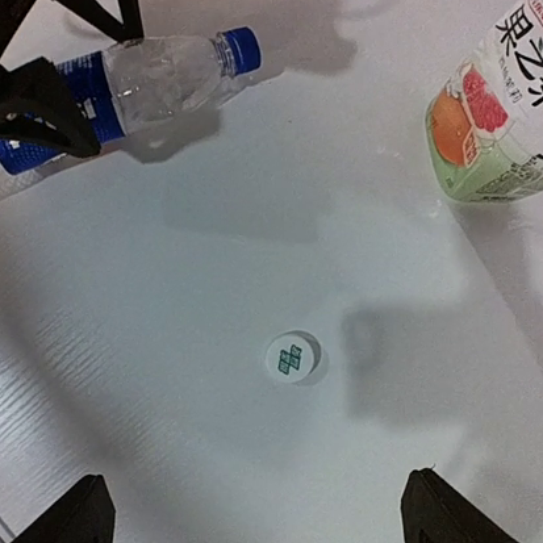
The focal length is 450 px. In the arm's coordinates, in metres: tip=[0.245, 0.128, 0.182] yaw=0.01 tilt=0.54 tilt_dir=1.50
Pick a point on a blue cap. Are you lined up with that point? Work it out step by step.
Blue cap: at (242, 41)
Going straight down, the gripper lands at: (241, 389)
Offset right in the image ≈ 0.004 m
Offset up in the image ≈ 0.211 m
Image right, in the arm's axes = (cos(yaw), sin(yaw)) = (cos(0.01), sin(0.01)) = (1.000, 0.010)
Image up, in the arm's axes = (-sin(yaw), cos(yaw)) = (-0.010, 1.000)
Move = offset right * image right + offset up * image up = 0.004 * (1.000, 0.010) + 0.211 * (-0.010, 1.000) = (0.002, 0.211) m
Target = tip + move = (0.245, 0.128) + (0.002, 0.211) = (0.247, 0.339) m
Distance to move = sqrt(0.002^2 + 0.211^2) = 0.211 m
Lined up (within 0.02 m)? 0.211 >= 0.02, so no
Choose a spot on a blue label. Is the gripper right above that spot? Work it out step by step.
Blue label: at (84, 74)
Going straight down, the gripper lands at: (241, 389)
Offset right in the image ≈ -0.086 m
Offset up in the image ≈ 0.179 m
Image right, in the arm's axes = (cos(yaw), sin(yaw)) = (cos(0.01), sin(0.01)) = (1.000, 0.010)
Image up, in the arm's axes = (-sin(yaw), cos(yaw)) = (-0.010, 1.000)
Move = offset right * image right + offset up * image up = -0.086 * (1.000, 0.010) + 0.179 * (-0.010, 1.000) = (-0.088, 0.178) m
Target = tip + move = (0.245, 0.128) + (-0.088, 0.178) = (0.157, 0.306) m
Distance to move = sqrt((-0.088)^2 + 0.178^2) = 0.199 m
Lined up (within 0.02 m)? 0.199 >= 0.02, so no
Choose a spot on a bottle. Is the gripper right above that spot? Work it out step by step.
Bottle: at (128, 88)
Going straight down, the gripper lands at: (241, 389)
Offset right in the image ≈ -0.062 m
Offset up in the image ≈ 0.172 m
Image right, in the arm's axes = (cos(yaw), sin(yaw)) = (cos(0.01), sin(0.01)) = (1.000, 0.010)
Image up, in the arm's axes = (-sin(yaw), cos(yaw)) = (-0.010, 1.000)
Move = offset right * image right + offset up * image up = -0.062 * (1.000, 0.010) + 0.172 * (-0.010, 1.000) = (-0.064, 0.171) m
Target = tip + move = (0.245, 0.128) + (-0.064, 0.171) = (0.181, 0.299) m
Distance to move = sqrt((-0.064)^2 + 0.171^2) = 0.183 m
Lined up (within 0.02 m)? 0.183 >= 0.02, so no
